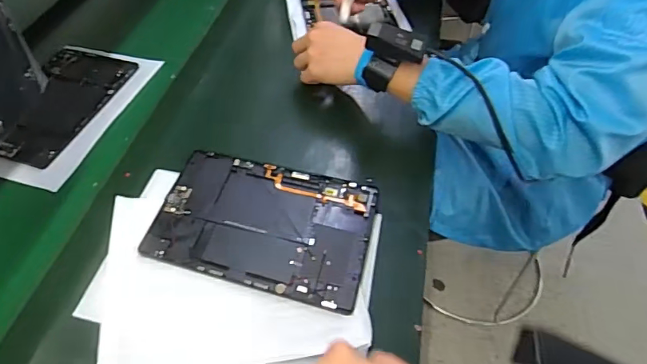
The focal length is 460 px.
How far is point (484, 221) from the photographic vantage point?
824 mm

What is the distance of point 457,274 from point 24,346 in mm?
1100

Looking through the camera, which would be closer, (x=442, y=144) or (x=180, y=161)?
(x=180, y=161)

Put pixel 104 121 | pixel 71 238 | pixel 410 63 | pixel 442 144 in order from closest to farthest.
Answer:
pixel 71 238 → pixel 410 63 → pixel 104 121 → pixel 442 144

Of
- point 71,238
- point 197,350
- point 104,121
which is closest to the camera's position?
point 197,350

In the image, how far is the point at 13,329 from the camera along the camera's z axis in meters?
0.435

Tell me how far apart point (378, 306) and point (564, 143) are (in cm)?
25.3

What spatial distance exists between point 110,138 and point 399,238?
0.406 m

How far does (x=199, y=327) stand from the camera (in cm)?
44.9

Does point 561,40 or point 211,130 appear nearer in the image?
point 561,40

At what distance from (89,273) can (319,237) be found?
246mm

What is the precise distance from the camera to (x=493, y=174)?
795 mm

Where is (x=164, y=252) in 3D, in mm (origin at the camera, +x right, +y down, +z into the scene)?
(-173, 76, 486)

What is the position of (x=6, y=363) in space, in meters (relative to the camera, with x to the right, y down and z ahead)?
(-0.297, 0.170, 0.412)

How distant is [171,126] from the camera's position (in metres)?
0.624

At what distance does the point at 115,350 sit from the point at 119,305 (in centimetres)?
4.3

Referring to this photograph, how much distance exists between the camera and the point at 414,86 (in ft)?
1.849

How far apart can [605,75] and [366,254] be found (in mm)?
290

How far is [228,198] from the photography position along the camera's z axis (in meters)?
0.535

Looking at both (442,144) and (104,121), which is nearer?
(104,121)

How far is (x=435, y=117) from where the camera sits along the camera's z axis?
554mm

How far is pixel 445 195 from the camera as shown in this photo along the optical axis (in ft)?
2.628

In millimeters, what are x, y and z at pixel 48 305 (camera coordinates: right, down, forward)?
(-282, 126, 450)
